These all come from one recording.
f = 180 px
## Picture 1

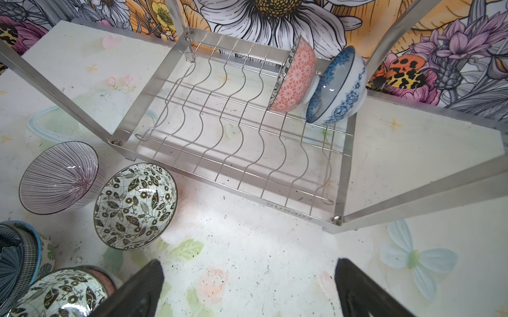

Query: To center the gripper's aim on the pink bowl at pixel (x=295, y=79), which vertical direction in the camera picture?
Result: Up.
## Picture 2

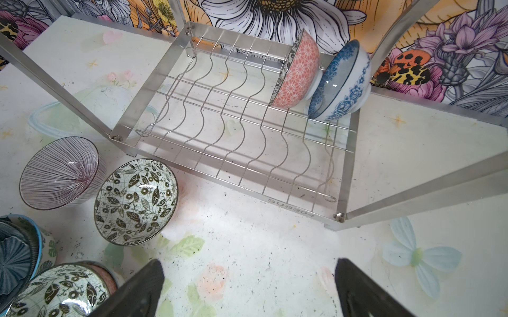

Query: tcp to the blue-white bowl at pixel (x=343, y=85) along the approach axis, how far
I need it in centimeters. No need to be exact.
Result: 19 cm.
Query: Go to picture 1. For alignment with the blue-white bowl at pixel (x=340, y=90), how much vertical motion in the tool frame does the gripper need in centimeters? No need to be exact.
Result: 7 cm up.
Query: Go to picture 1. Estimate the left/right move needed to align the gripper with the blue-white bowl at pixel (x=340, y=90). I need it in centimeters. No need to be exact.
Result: 13 cm to the right.
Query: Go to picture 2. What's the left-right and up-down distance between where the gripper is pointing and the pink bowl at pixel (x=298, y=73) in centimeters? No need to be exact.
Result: 7 cm to the right / 9 cm up.
